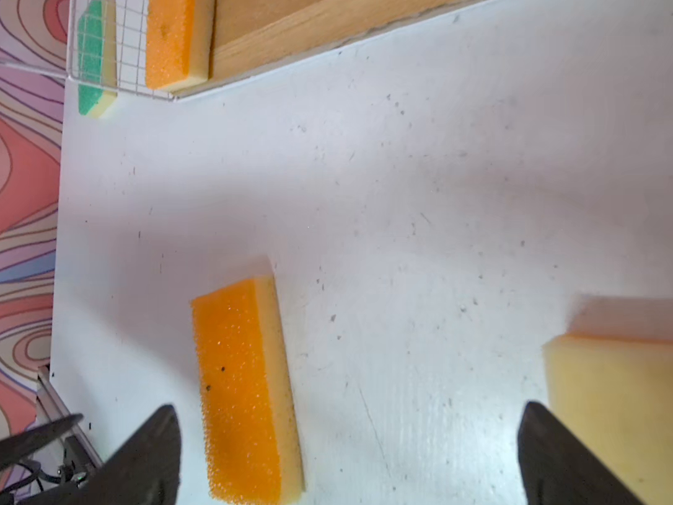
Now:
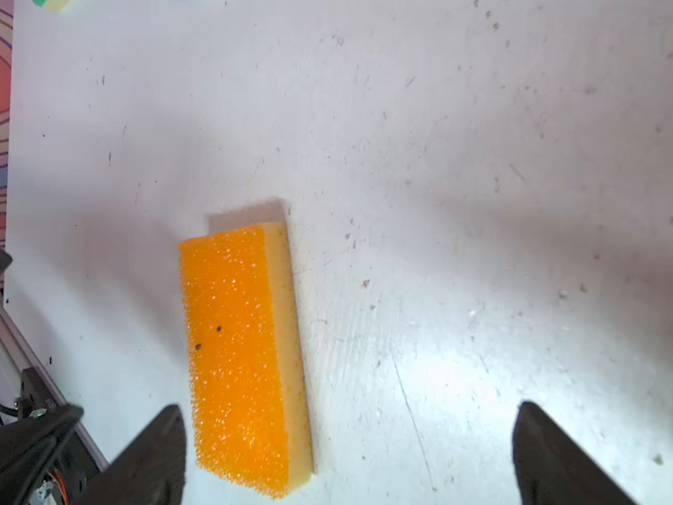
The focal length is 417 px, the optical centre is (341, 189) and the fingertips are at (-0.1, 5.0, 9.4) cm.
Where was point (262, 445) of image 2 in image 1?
[258, 466]
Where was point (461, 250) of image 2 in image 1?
[395, 283]
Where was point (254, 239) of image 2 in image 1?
[247, 289]
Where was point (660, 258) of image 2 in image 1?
[519, 273]
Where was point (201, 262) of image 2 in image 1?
[208, 314]
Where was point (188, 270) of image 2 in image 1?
[199, 322]
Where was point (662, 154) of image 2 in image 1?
[511, 196]
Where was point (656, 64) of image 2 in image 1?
[499, 133]
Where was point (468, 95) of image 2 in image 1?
[390, 163]
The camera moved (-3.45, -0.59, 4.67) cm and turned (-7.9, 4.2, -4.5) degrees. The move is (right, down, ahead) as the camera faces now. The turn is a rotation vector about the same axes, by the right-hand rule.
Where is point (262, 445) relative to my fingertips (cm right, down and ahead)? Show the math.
Match in image 1: (258, 466)
Lens distortion: small
Without the rotation = (258, 466) rotated by (7.9, -4.2, 4.5) degrees = (215, 386)
Parallax in y = 386 - 445 = -59 px
Pixels from centre = 386 - 189 = 197 px
Depth = (focal length × move down - pixels from centre × move ahead) / parallax = (417 × (-0.59) - 197 × 4.67) / (-59) = (-246.03 - 919.99) / (-59) = -1166.02 / (-59) = 19.8 cm
Right of the camera ≈ -3.7 cm
Down from the camera ≈ 11.4 cm
Offset = (right, down, depth) - fingertips = (-3.7, 11.4, 19.8) - (-0.1, 5.0, 9.4) = (-3.6, 6.4, 10.4) cm
If I closed now, would that point be between the fingertips? no
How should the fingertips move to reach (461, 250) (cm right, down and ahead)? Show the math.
Match in image 1: (395, 283)
Lens distortion: small
Without the rotation = (395, 283) rotated by (7.9, -4.2, 4.5) degrees = (358, 226)
Parallax in x = 358 - 461 = -103 px
Pixels from centre = 358 - 341 = 17 px
Depth = (focal length × move right - pixels from centre × move ahead) / parallax = (417 × (-3.45) - 17 × 4.67) / (-103) = (-1438.65 - 79.39) / (-103) = -1518.04 / (-103) = 14.7 cm
Right of the camera = (x - centre x) × depth / focal length = (461 - 341) × 14.7 / 417 = 4.2 cm
Down from the camera = (y - centre y) × depth / focal length = (250 - 189) × 14.7 / 417 = 2.2 cm
Offset = (right, down, depth) - fingertips = (4.2, 2.2, 14.7) - (-0.1, 5.0, 9.4) = (4.3, -2.8, 5.3) cm
If I closed now, would that point be between the fingertips? no
